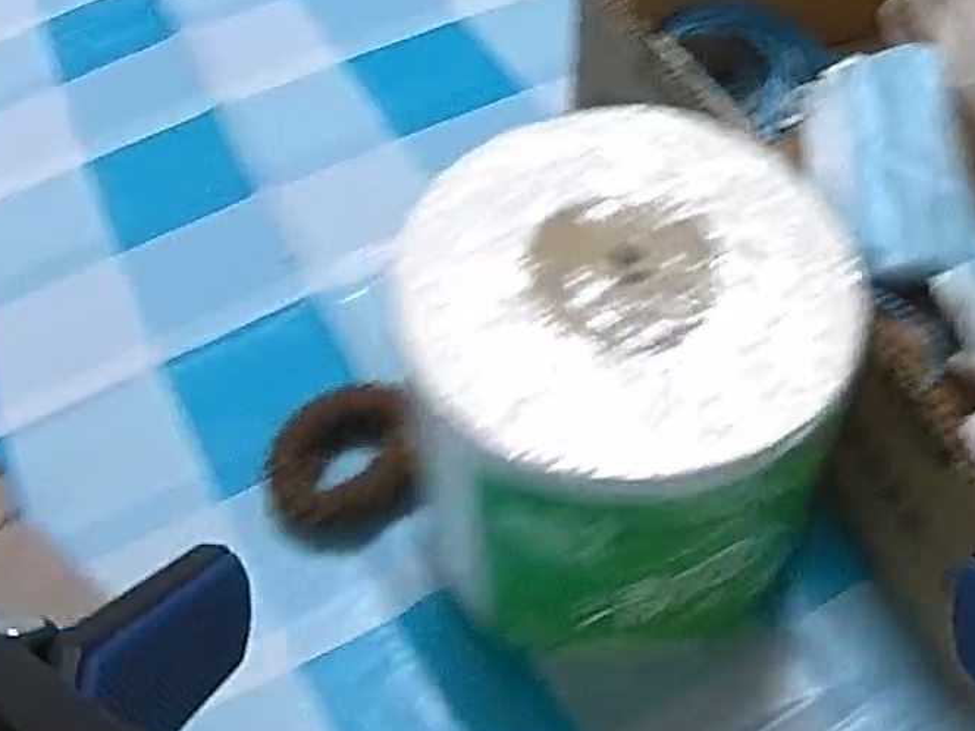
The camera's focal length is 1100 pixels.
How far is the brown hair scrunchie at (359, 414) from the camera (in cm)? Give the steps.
True span ≈ 4.1 cm
Opposite edges: (327, 391), (349, 535)
Span in pixels = sqrt((349 - 327)^2 + (535 - 391)^2) = 146 px
Depth = focal length * true span / span in pixels = 1100 * 4.1 / 146 = 30.9 cm
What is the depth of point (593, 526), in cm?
20.7
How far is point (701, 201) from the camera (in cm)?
23.7
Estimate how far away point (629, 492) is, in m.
0.197
